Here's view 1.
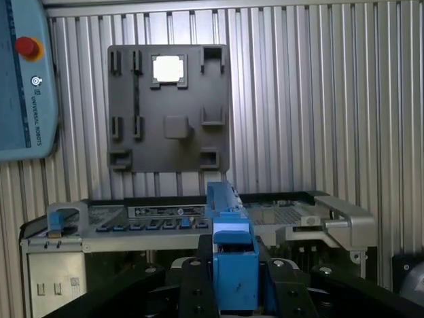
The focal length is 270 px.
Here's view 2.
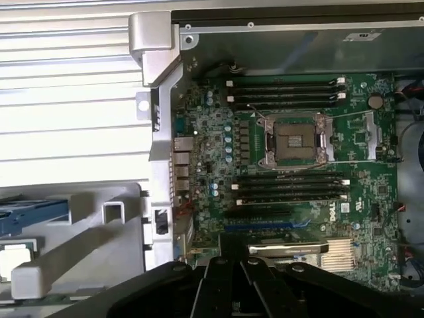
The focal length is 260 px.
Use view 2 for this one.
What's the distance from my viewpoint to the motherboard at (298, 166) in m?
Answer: 0.358
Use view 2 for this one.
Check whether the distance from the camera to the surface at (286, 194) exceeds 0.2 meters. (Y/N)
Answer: Y
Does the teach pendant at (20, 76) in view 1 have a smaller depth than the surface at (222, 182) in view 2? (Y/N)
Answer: N
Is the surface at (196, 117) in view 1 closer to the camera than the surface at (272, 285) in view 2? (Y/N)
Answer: N
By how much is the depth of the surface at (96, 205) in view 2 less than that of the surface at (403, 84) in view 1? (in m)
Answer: 0.093
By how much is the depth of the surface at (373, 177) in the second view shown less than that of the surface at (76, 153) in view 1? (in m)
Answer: 0.100
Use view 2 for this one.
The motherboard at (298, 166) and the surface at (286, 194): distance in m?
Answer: 0.043
